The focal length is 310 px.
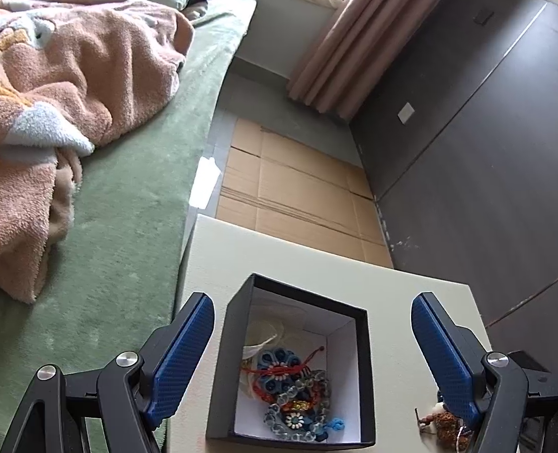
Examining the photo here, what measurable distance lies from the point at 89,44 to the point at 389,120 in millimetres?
1395

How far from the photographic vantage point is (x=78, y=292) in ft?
0.644

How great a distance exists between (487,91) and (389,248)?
0.718 meters

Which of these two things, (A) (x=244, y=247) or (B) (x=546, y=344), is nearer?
(A) (x=244, y=247)

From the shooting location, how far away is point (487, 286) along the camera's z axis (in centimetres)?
71.4

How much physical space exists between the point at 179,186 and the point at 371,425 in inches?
11.12

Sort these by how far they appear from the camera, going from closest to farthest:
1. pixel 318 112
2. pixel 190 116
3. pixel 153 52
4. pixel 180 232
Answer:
pixel 180 232 → pixel 153 52 → pixel 190 116 → pixel 318 112

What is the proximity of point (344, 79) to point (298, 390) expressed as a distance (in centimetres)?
153.5

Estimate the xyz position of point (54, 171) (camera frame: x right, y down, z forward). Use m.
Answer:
(-0.179, -0.040, 0.196)

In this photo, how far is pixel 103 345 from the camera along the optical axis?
0.606 feet

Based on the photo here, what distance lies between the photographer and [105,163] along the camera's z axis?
28.0 centimetres

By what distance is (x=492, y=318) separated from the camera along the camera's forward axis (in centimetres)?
66.8

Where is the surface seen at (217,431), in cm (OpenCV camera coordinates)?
(-4.1, 12.6, 15.8)

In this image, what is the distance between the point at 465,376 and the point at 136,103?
0.386m

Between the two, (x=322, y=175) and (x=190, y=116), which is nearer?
(x=190, y=116)

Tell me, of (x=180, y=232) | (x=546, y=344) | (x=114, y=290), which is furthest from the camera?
(x=546, y=344)

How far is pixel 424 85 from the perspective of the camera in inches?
46.73

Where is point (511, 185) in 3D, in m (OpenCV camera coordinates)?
(0.670, -0.114, 0.707)

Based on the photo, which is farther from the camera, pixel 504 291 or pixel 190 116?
pixel 504 291

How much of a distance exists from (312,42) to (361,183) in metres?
0.790

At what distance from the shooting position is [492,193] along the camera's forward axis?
0.771 m

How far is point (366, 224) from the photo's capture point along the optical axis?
1.209m

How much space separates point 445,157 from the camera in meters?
0.992
